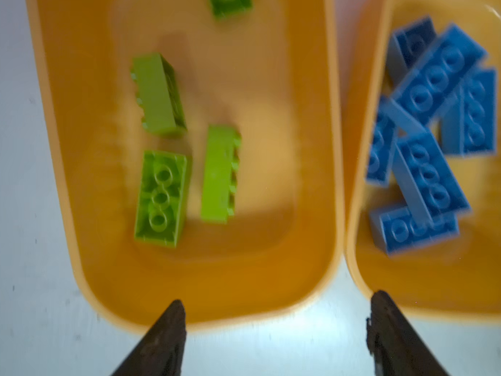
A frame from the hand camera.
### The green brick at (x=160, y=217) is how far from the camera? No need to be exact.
about 7 inches

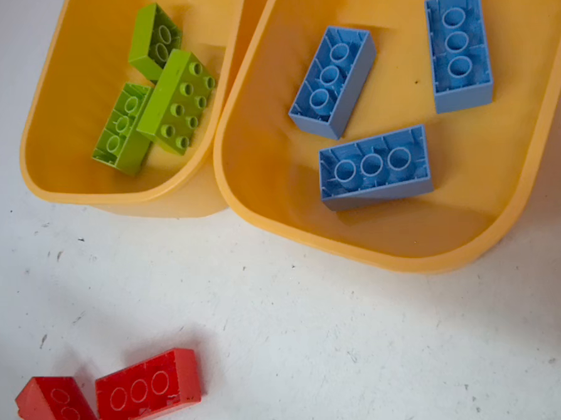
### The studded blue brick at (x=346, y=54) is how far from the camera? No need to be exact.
about 11 inches

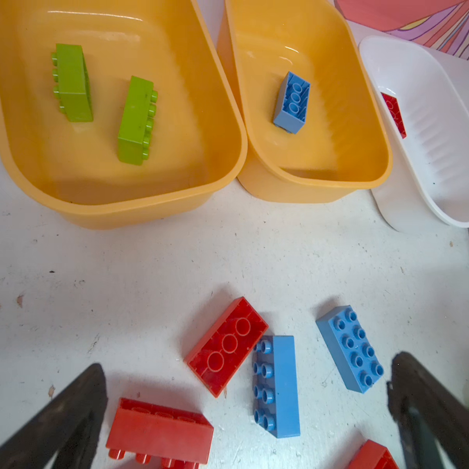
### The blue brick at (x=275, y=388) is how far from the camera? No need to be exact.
about 8 inches

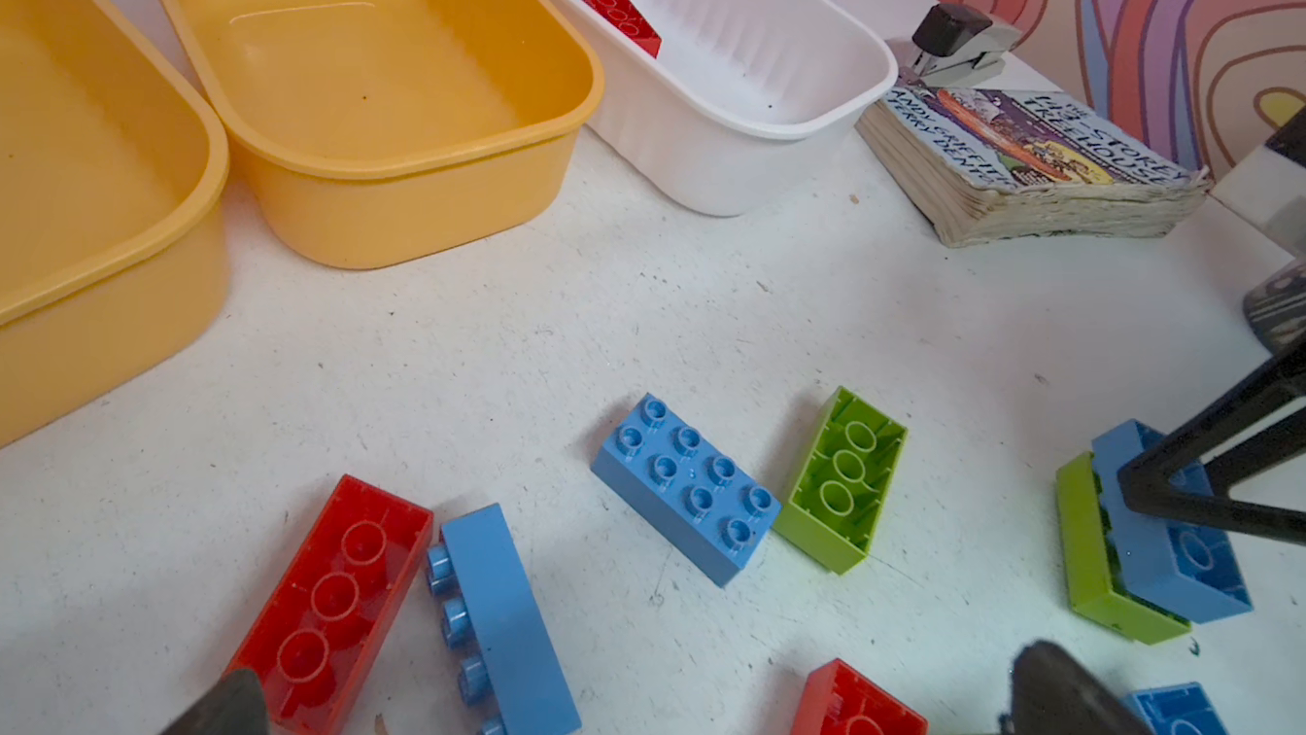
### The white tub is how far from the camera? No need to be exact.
about 17 inches

